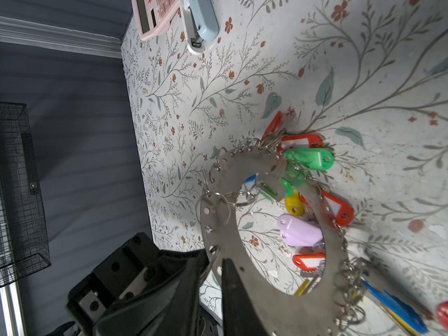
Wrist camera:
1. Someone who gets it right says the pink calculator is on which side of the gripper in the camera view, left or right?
Left.
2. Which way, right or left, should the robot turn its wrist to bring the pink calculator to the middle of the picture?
Left.
